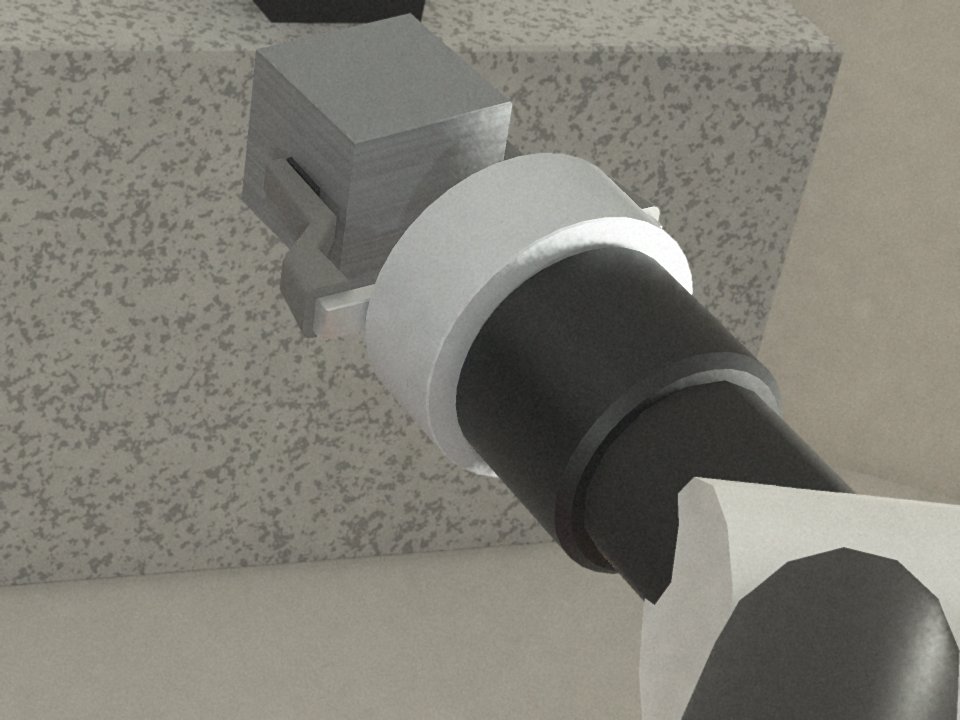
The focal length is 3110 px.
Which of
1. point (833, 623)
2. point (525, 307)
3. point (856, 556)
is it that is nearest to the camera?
point (833, 623)

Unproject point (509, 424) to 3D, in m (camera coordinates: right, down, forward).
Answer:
(0.007, 0.016, 0.775)

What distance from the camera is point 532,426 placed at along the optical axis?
2.518 ft

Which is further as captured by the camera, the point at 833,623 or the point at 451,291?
the point at 451,291

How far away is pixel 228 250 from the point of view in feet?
9.170

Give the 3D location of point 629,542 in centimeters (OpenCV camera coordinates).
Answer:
(3.6, 4.4, 75.0)

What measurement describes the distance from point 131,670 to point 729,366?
210.5 centimetres

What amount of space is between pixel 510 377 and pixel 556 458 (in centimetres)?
2.7

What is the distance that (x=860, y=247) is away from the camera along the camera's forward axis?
10.820 ft

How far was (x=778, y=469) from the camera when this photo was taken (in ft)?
2.421

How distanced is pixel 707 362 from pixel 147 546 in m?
2.211

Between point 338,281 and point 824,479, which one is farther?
point 338,281

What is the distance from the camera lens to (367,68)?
862 mm

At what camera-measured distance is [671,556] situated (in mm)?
738

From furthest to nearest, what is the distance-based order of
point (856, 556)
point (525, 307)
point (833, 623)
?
point (525, 307)
point (856, 556)
point (833, 623)

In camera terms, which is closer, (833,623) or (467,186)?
(833,623)

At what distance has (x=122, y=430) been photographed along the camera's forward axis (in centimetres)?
285.0

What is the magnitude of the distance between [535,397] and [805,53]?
2232 mm

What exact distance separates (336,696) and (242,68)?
1.917ft

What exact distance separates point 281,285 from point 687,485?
0.474 feet

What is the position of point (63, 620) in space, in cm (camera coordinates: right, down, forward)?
(-38.3, 24.0, 286.3)

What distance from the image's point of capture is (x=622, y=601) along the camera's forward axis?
308.8cm

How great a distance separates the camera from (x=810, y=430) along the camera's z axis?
3405mm
